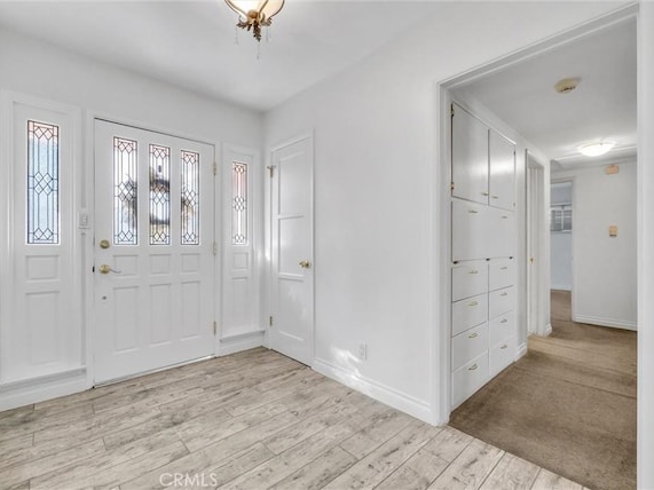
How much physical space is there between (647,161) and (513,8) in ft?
3.80

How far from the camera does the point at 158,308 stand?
2.96 metres

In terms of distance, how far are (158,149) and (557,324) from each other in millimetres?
5809

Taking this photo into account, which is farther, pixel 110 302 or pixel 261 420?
pixel 110 302

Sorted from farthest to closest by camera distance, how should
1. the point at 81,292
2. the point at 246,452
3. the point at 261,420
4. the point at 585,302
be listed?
the point at 585,302, the point at 81,292, the point at 261,420, the point at 246,452

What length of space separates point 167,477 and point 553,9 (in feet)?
10.0

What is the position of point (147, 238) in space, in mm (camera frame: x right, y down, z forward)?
(-1622, -57, 2883)

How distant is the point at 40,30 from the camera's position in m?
2.28

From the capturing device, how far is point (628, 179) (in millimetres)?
4584

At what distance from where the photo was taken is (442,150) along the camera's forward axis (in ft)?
6.87

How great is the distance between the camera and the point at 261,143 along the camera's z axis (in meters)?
3.68

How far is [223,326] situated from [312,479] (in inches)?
80.9

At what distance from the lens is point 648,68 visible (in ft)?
3.88

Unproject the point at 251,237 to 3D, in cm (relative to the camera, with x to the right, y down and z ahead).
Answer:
(-85, -8, 360)

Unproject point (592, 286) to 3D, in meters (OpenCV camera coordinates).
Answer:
(4.04, 0.64, 4.91)

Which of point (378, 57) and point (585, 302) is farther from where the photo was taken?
point (585, 302)

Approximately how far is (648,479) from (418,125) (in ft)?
6.65

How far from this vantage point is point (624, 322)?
4611 millimetres

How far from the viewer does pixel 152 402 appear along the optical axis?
238 centimetres

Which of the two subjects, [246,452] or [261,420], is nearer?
[246,452]

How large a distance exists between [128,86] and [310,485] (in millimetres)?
3289

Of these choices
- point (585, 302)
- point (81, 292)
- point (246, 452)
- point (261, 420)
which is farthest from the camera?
point (585, 302)

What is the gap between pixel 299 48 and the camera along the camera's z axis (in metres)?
2.47
